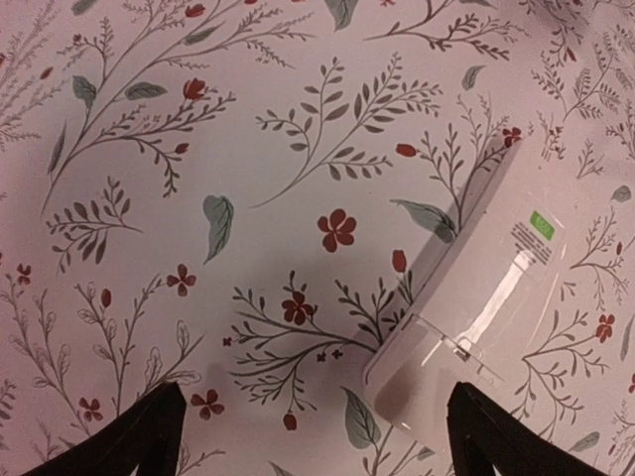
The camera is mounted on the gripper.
Does the end effector have to travel left to line up with the green ECO sticker @ column 546, row 228? (yes/no) -> No.
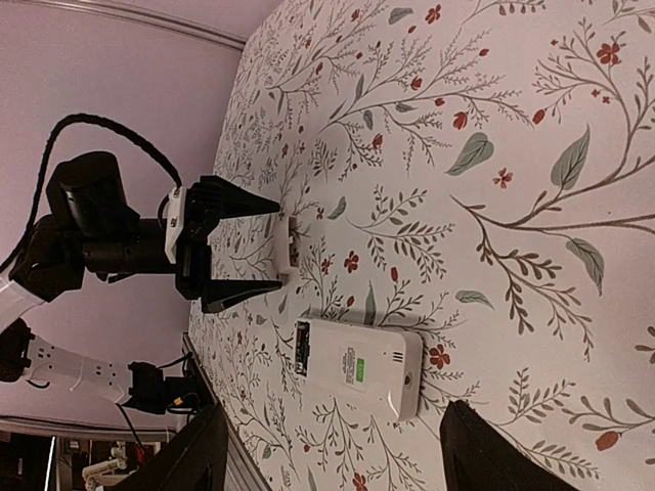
Does the end effector have to travel left to line up with the green ECO sticker @ column 360, row 362? (yes/no) -> No.
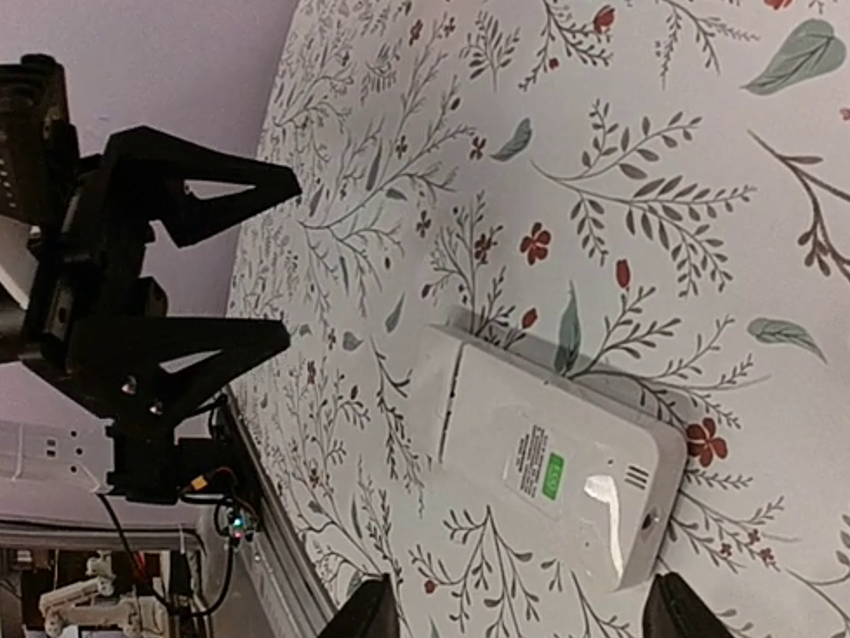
Does the end effector have to travel left to line up with the green ECO sticker @ column 553, row 475? (yes/no) -> No.
